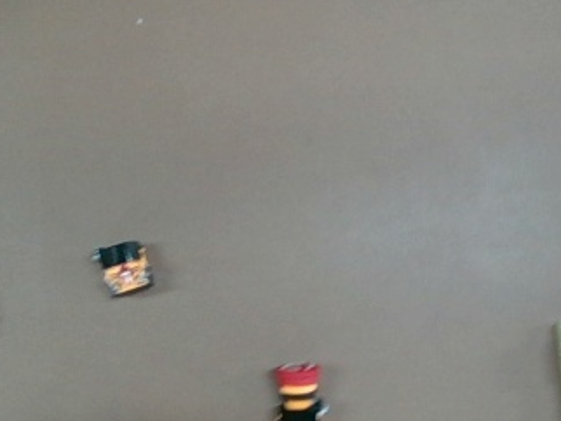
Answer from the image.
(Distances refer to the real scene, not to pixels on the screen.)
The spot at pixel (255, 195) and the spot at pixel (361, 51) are 16.6 cm apart.
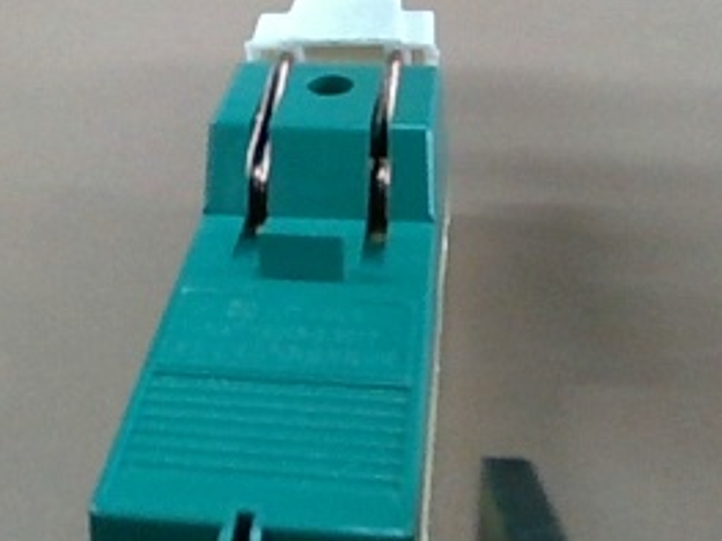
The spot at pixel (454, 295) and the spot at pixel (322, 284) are 5.4 cm apart.
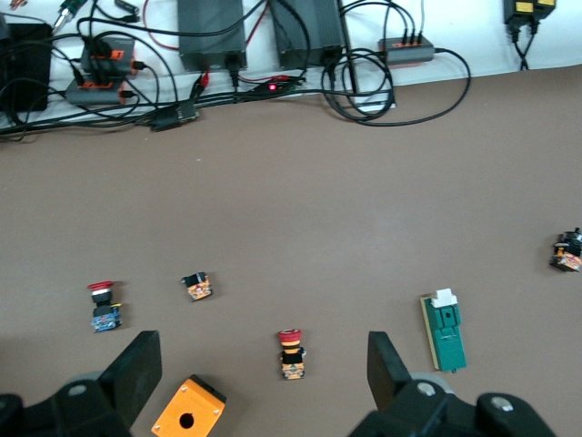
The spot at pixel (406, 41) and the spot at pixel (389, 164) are 24.4 cm apart.
